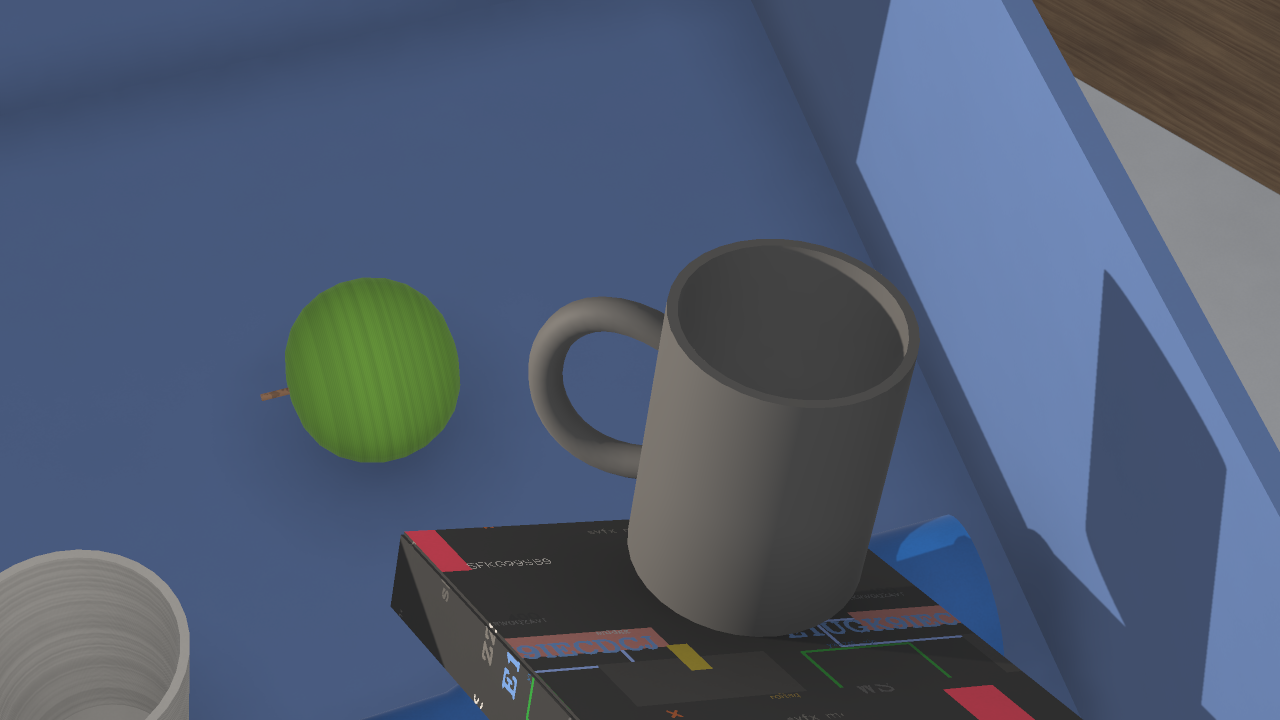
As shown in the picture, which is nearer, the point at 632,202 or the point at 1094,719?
the point at 1094,719

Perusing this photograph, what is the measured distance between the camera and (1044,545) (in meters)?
0.90

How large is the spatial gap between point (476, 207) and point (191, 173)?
0.12 metres

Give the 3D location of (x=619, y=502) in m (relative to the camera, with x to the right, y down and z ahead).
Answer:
(-0.007, 0.051, 0.961)

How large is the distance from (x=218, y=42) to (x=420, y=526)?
0.798ft

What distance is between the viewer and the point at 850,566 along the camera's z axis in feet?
2.49

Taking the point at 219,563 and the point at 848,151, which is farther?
the point at 848,151

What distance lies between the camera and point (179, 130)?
42.17 inches

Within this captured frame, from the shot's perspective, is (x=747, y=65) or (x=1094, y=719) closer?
(x=1094, y=719)

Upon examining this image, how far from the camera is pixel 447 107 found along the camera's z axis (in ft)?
3.53

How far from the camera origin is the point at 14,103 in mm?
1074

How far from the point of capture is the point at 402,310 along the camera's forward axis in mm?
935

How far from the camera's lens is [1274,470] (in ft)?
2.31

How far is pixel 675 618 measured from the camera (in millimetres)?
764

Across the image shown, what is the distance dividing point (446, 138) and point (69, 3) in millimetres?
155

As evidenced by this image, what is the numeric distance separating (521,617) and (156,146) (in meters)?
0.39

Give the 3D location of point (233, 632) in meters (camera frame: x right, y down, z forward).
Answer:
(-0.141, 0.094, 0.930)

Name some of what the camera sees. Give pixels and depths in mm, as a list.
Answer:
- mug (737,457): 717 mm
